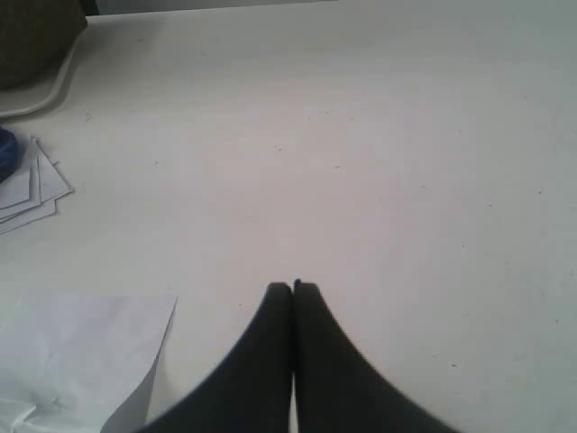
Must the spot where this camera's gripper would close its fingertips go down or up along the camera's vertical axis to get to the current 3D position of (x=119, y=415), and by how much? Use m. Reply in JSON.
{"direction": "down", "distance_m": 0.081}

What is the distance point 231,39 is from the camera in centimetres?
57.7

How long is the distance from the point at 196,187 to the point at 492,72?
333 mm

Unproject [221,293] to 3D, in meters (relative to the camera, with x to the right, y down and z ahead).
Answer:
(-0.042, 0.062, 0.286)

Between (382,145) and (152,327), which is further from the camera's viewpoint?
(382,145)

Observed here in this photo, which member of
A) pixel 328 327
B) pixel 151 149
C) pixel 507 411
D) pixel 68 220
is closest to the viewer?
pixel 328 327

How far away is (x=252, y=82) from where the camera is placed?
492mm

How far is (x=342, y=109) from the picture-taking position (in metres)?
0.439

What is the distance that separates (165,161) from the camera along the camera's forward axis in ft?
1.292

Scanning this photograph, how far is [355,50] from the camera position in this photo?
530 mm

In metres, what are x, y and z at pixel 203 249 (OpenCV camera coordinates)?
(-0.059, 0.037, 0.315)

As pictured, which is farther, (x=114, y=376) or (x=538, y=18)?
(x=538, y=18)

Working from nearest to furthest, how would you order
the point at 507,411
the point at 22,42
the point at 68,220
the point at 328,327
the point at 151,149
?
the point at 328,327 → the point at 507,411 → the point at 68,220 → the point at 151,149 → the point at 22,42

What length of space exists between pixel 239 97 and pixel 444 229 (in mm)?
258

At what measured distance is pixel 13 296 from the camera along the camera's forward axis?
11.67 inches

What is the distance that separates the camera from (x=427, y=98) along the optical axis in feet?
1.456

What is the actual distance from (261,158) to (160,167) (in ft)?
0.288

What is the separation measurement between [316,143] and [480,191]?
0.141m

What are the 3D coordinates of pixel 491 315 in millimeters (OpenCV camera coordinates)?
(120, 69, 262)

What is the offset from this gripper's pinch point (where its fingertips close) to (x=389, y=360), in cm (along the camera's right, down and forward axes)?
(5.5, 5.8, 12.6)

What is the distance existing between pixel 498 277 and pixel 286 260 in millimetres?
135

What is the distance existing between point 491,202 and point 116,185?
298 mm

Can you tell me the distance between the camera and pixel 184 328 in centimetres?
26.9

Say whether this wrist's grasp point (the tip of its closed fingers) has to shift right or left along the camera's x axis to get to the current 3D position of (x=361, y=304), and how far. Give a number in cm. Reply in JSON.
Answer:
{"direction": "right", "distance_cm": 4.4}

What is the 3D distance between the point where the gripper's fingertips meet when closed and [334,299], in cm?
16.3

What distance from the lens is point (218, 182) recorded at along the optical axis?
1.207ft

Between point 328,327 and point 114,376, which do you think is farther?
point 114,376
